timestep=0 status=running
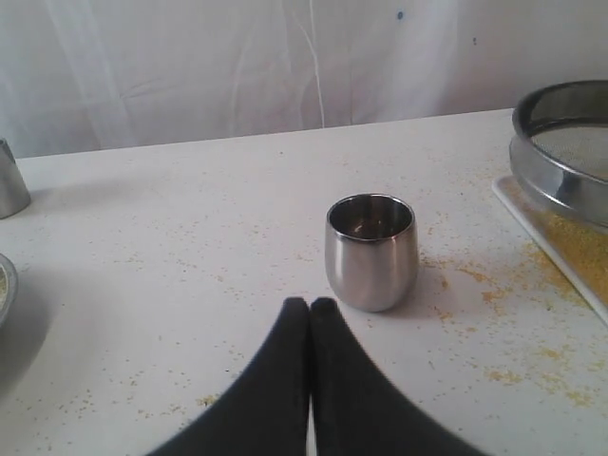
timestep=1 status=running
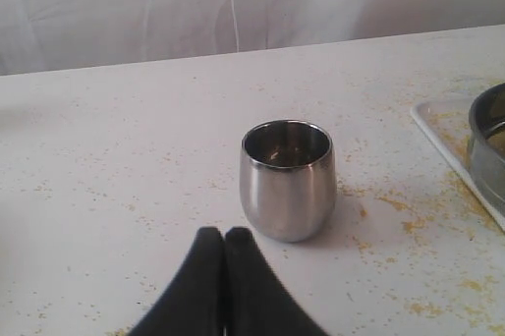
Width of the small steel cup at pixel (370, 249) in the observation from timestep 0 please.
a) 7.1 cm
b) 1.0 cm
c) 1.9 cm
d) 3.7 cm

a

